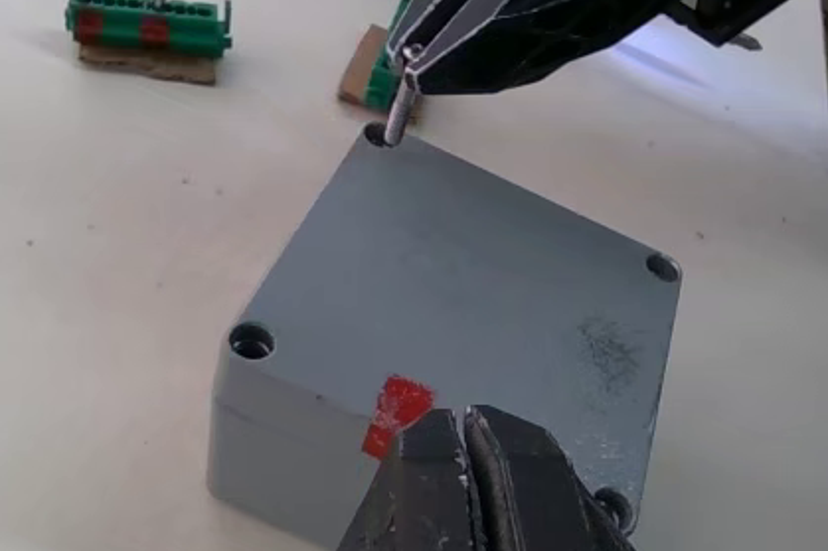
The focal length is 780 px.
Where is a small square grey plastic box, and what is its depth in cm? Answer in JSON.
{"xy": [433, 285], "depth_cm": 14.7}
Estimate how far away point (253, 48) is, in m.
0.26
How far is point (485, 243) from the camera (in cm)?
15.7
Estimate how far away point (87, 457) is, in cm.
16.8
